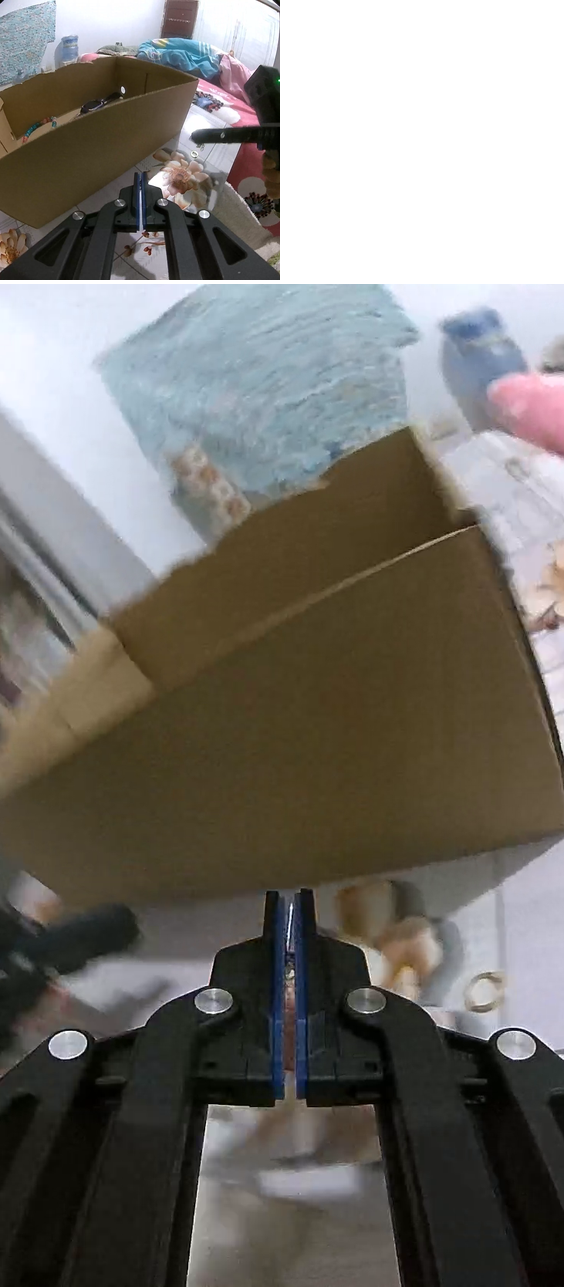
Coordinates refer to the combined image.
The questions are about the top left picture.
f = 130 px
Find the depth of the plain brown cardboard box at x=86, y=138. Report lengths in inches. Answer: About 3.5in.
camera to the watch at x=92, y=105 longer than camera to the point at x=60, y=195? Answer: Yes.
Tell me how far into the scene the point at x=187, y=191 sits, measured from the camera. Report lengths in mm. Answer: About 165mm.
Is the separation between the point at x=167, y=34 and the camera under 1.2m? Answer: No.
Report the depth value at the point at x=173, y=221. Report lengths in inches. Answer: About 2.3in.
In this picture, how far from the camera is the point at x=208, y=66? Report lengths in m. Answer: About 0.528m.
